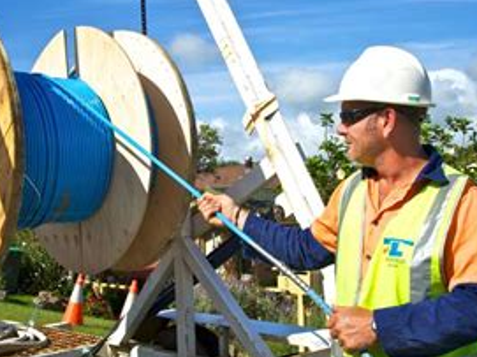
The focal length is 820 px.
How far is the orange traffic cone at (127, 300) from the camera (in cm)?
603.1
